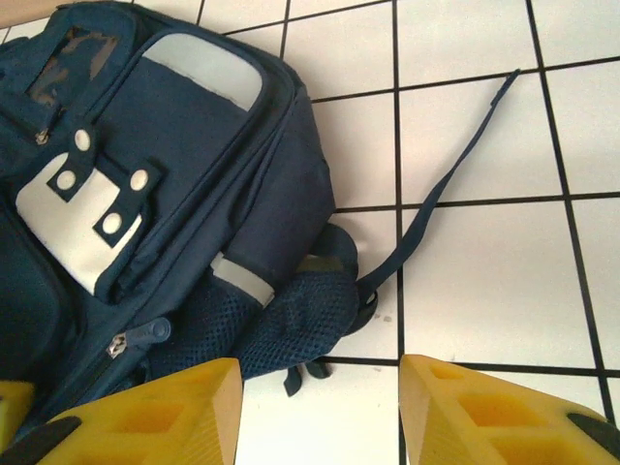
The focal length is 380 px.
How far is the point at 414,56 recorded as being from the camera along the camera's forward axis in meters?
0.300

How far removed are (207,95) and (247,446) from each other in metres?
0.223

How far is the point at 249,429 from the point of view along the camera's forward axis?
0.761 feet

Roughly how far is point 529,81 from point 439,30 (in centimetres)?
8.5

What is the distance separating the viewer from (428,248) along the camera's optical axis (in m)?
0.242

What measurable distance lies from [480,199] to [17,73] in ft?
1.372

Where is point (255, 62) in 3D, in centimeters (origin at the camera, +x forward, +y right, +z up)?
(24.6, -3.5, 11.2)

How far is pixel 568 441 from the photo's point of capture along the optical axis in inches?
2.20

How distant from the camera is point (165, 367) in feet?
0.680

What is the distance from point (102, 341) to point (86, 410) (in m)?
0.182

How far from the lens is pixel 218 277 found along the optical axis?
20.9cm

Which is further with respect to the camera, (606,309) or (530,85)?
(530,85)

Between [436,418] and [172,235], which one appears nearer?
[436,418]

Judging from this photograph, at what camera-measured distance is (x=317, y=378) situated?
23.0cm

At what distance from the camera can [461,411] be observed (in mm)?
65

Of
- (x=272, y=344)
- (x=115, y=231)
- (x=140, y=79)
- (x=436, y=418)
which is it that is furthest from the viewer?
(x=140, y=79)

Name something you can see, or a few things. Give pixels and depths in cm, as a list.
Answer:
- backpack (145, 193): 23.7 cm
- loose black strap (437, 192): 24.4 cm

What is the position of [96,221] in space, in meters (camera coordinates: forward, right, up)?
(0.247, -0.138, 0.010)
